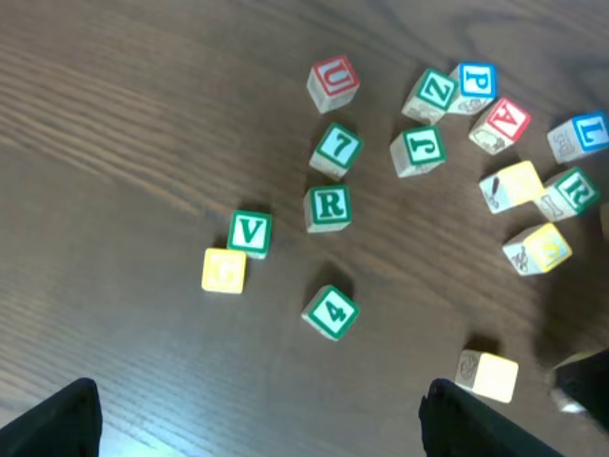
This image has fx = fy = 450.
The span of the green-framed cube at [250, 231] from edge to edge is 31 mm.
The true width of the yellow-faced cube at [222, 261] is 31 mm.
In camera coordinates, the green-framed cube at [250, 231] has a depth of 336 mm.
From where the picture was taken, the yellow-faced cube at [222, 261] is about 332 mm away.
